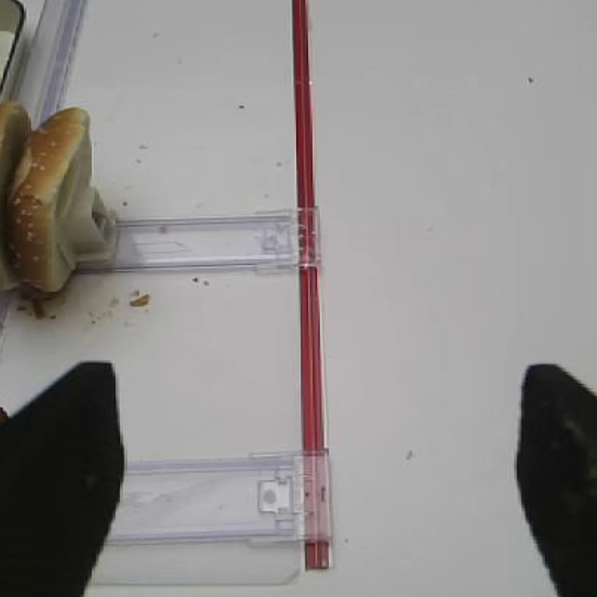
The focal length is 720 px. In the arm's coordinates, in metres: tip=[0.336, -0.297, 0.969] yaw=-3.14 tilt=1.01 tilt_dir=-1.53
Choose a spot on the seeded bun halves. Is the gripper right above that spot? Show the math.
Seeded bun halves: at (18, 199)
Where the gripper would land: below the image
Gap right in the image ≈ -0.142 m
Gap up in the image ≈ 0.156 m
Image right, in the arm's axes = (cos(yaw), sin(yaw)) = (cos(-3.14), sin(-3.14)) = (-1.000, -0.002)
Image up, in the arm's axes = (-sin(yaw), cos(yaw)) = (0.002, -1.000)
Move = gap right · image right + gap up · image up = -0.142 · (-1.000, -0.002) + 0.156 · (0.002, -1.000) = (0.142, -0.156) m
Goal = tip + move = (0.336, -0.297) + (0.142, -0.156) = (0.478, -0.453) m
Length of the move = √(0.142² + (-0.156)²) = 0.211 m
Lined up (within 0.02 m)? 0.211 ≥ 0.02, so no
